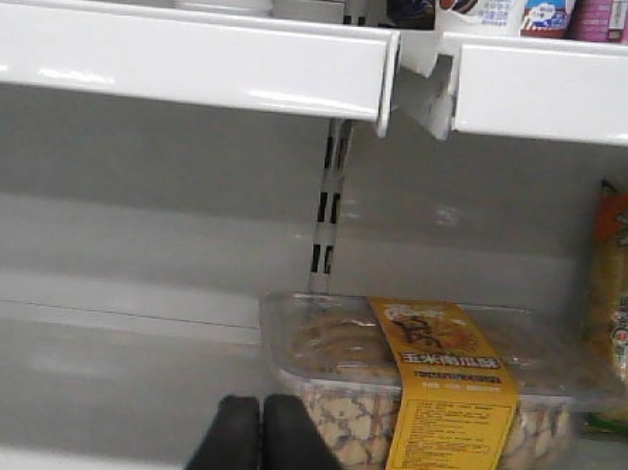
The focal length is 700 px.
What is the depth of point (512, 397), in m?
0.44
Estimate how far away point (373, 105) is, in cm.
24.6
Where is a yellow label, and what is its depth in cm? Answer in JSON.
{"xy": [460, 392], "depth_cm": 43.7}
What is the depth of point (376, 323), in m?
0.52
